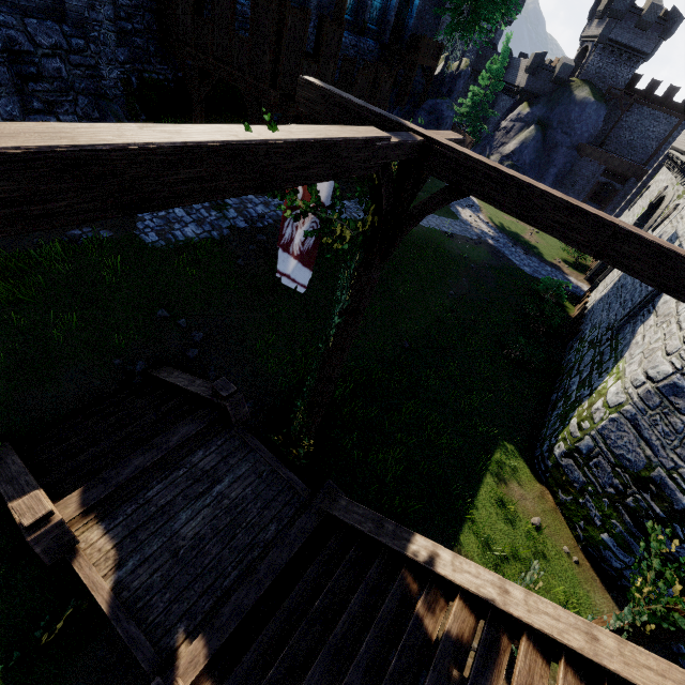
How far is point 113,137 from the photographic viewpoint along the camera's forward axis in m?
1.54

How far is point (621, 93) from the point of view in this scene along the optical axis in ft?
118

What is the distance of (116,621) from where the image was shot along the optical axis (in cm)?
429

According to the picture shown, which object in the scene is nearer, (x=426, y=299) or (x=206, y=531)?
(x=206, y=531)

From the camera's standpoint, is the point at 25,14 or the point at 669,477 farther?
the point at 25,14

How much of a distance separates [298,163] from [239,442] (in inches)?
209

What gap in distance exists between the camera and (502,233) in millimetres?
26984

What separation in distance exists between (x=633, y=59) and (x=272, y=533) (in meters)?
54.5

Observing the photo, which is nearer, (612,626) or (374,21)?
(612,626)

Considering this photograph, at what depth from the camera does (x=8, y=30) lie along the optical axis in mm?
10016

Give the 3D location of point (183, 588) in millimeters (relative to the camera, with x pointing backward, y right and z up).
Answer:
(-4719, -2190, -3384)

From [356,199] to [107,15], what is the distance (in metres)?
11.2

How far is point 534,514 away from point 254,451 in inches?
335

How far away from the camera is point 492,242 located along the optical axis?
2491 cm

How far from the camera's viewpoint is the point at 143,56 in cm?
1320

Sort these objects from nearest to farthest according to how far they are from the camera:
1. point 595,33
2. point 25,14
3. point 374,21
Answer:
point 25,14 < point 374,21 < point 595,33

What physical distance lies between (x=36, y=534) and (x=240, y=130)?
5348 millimetres

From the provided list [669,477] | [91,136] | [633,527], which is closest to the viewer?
[91,136]

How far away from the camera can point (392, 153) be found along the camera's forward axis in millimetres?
3387

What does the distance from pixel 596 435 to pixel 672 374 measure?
7.98 ft

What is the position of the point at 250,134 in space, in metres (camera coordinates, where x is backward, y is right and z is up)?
(-2.11, -0.56, 1.28)

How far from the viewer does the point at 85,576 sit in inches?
177

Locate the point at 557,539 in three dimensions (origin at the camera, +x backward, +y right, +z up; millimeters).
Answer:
(-9492, 5947, -5473)
